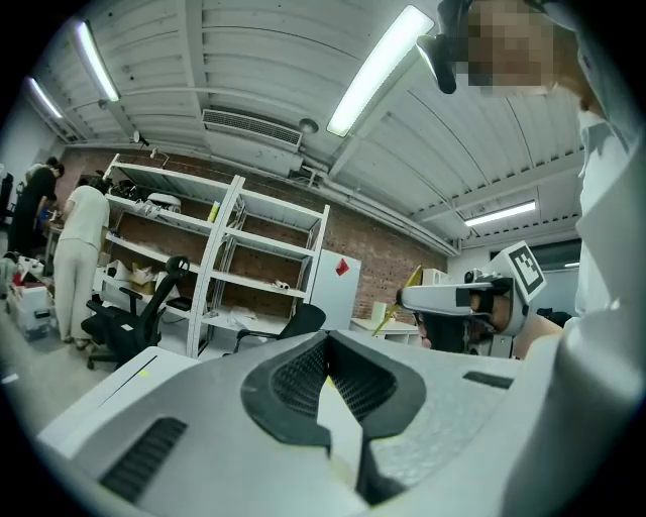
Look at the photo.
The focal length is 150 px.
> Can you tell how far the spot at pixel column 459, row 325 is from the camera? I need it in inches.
Depth: 5.2 in.
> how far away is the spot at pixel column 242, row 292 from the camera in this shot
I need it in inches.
Maybe 70.1 in.
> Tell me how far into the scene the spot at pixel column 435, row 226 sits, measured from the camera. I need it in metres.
That's 3.037 m.
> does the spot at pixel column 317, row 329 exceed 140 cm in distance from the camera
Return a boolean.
false
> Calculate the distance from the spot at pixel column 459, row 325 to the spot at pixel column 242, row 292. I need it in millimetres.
Approximately 2068 mm.
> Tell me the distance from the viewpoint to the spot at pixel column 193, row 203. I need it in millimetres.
Approximately 1661 mm.
